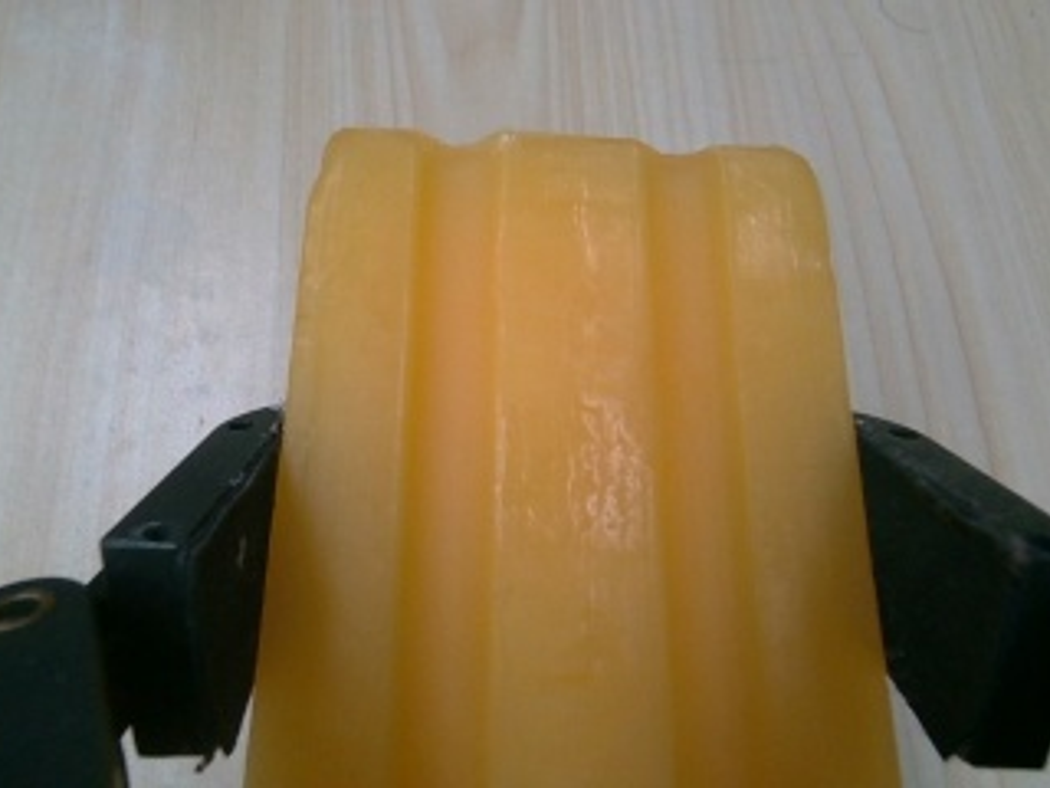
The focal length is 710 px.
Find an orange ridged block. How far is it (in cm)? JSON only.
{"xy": [572, 595], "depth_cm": 7.5}
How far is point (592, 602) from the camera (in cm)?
7.5
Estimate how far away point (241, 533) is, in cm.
7.3
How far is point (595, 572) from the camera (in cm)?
7.6
